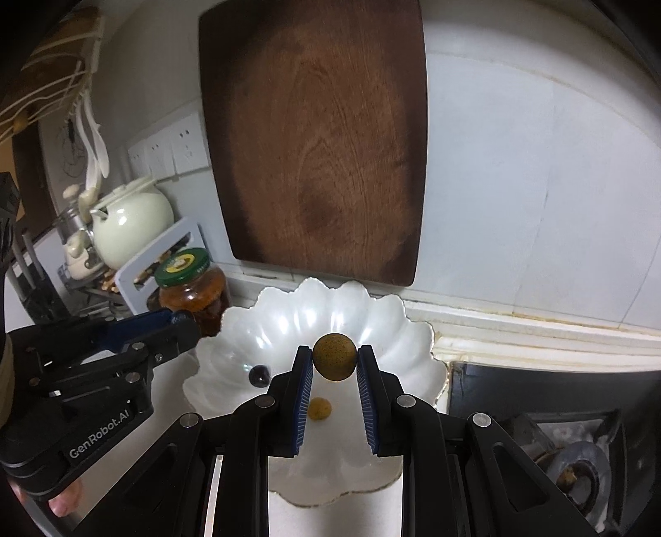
Measured from the camera, is the point at column 498, row 246 farther than the point at column 365, row 112? (yes/no) Answer: Yes.
Compare the depth of the point at column 508, row 455 and the point at column 154, row 388. Which is farther? Answer: I'd go with the point at column 154, row 388.
Estimate how far from the lens the point at column 162, row 266 is. Round it. Answer: 29 cm, roughly.
Could you estimate how far the point at column 342, row 248 is from the camera? Round it. Answer: That's 30 cm.
Estimate the distance from the camera to the point at column 226, row 288. Round it. Answer: 33 cm, roughly.
